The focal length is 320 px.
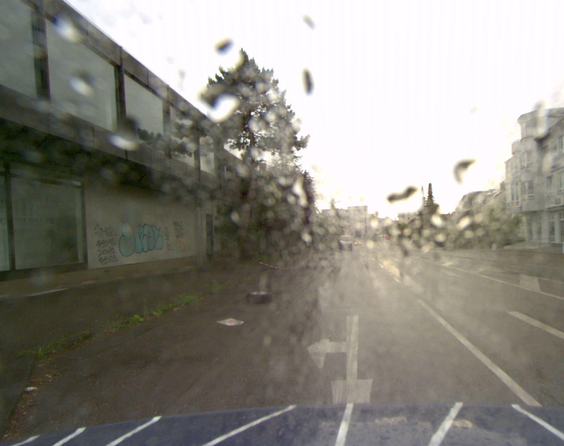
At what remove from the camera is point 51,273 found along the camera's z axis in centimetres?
1031

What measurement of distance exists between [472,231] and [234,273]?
40540 mm

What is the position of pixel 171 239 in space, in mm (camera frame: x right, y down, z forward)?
(-4761, 813, 16216)

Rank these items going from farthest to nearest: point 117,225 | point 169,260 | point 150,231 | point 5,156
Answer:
1. point 169,260
2. point 150,231
3. point 117,225
4. point 5,156

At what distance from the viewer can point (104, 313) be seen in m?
7.77

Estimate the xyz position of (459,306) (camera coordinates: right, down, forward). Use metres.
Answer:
(4.17, 1.95, 6.74)

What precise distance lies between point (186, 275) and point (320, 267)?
7.17m

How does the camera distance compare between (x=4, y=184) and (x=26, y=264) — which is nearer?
(x=4, y=184)

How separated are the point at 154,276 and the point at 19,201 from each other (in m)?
4.82

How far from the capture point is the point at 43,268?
12235 mm

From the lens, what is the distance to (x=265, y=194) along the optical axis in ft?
74.4

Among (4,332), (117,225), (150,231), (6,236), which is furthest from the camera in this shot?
(150,231)

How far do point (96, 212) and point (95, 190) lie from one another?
0.71 m

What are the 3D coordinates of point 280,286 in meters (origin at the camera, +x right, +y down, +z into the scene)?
(0.05, 2.27, 11.56)

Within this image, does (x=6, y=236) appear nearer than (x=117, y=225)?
Yes

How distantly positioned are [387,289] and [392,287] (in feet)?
0.99

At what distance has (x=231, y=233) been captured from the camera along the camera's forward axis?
22261mm

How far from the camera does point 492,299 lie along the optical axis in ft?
23.2

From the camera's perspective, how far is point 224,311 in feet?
25.5

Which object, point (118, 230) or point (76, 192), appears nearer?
point (76, 192)

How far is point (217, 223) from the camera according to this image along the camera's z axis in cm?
2059

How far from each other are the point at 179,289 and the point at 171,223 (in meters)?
5.93

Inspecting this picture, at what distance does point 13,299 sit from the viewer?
9358 mm
